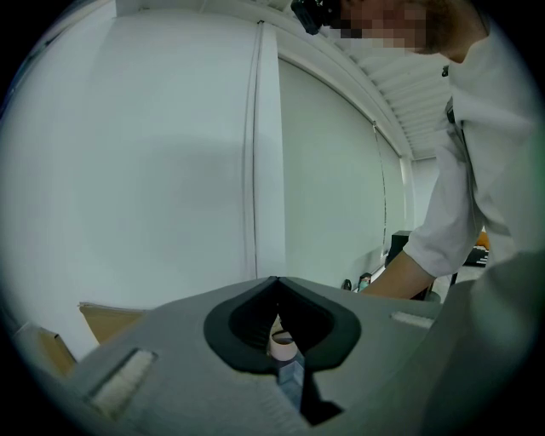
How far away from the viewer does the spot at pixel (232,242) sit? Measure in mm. 366 mm
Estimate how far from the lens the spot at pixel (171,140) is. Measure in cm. 27.9 cm
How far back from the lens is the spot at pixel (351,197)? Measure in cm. 96.7 cm
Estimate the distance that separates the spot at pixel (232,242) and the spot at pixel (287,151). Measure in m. 0.573 m
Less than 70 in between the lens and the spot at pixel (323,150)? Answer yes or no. yes
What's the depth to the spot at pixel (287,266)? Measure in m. 0.667 m
